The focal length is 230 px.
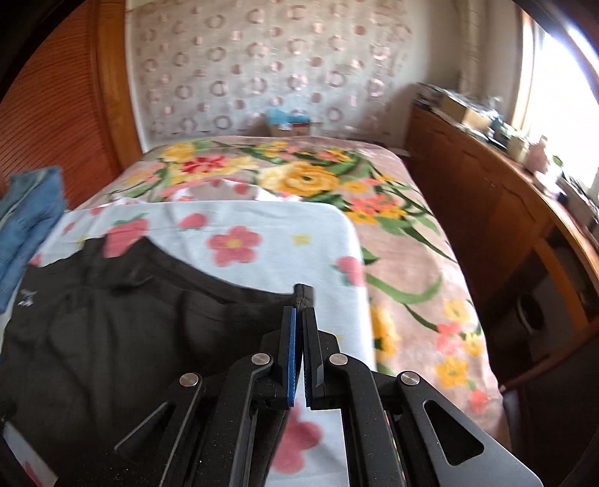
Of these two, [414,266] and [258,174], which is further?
[258,174]

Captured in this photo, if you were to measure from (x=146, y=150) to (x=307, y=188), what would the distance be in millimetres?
1863

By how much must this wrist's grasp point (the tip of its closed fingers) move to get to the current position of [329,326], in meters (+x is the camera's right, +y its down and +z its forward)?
(0.026, 0.016, 0.053)

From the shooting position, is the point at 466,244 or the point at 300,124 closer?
the point at 466,244

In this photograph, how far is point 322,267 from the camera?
0.728 ft

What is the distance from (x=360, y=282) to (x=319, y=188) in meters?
0.655

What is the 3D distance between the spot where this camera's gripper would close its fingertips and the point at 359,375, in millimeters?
64

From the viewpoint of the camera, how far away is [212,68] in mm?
1307

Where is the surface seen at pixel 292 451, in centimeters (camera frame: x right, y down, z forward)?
(-0.2, 13.0, 12.2)

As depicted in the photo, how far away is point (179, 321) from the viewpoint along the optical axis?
0.171 metres

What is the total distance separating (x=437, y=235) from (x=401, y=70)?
155.2 centimetres

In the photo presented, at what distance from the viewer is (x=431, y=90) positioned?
1.195m

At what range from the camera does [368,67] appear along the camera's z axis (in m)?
1.281

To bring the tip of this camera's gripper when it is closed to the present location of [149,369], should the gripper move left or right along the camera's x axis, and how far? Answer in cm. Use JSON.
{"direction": "left", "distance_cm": 11.0}

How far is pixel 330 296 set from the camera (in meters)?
0.201

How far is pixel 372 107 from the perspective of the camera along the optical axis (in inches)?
59.70

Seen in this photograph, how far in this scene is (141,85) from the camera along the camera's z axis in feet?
4.230

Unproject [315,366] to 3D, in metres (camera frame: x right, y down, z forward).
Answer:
(0.007, 0.037, 0.076)

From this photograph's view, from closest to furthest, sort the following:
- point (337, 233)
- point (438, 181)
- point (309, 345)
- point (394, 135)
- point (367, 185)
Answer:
point (309, 345)
point (337, 233)
point (367, 185)
point (438, 181)
point (394, 135)

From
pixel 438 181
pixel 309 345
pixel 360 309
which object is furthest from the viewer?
pixel 438 181

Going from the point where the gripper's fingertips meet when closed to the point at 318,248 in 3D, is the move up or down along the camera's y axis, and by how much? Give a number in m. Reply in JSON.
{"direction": "up", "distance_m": 0.048}

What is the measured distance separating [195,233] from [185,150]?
41.90 inches

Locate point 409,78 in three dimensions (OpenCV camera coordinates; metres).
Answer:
(0.894, -1.426, 1.303)

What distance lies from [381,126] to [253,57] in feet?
3.780

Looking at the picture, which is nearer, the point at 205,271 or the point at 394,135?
the point at 205,271

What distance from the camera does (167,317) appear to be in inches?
6.89

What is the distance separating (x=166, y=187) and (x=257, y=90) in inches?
49.47
